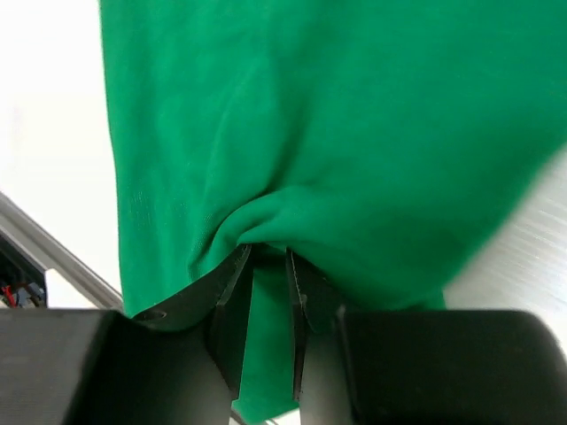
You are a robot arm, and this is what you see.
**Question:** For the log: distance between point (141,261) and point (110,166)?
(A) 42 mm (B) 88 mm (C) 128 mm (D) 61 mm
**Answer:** D

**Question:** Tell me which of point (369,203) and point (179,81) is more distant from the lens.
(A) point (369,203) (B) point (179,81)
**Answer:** B

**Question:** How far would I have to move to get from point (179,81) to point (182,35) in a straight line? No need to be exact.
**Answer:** 18 mm.

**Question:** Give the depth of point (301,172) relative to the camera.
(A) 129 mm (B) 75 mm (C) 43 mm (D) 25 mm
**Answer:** A

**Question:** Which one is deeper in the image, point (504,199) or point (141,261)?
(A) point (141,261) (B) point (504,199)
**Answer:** A

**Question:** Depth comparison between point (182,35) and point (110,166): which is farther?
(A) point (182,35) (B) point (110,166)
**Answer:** B

